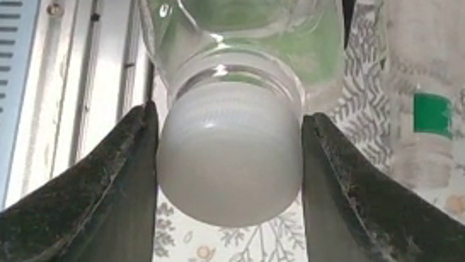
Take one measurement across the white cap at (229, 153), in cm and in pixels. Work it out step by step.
Actual span ≈ 3.2 cm
Edges: (229, 82), (229, 225)
Span in pixels = 225 - 82 = 143 px
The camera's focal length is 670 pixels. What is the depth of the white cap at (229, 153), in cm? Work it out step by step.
Depth = focal length * actual span / span in pixels = 670 * 3.2 / 143 = 15.0 cm
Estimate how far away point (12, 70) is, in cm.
49.9
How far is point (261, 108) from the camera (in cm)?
14.4
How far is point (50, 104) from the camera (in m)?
0.49
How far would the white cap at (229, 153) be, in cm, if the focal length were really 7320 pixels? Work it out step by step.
Depth = focal length * actual span / span in pixels = 7320 * 3.2 / 143 = 163.8 cm
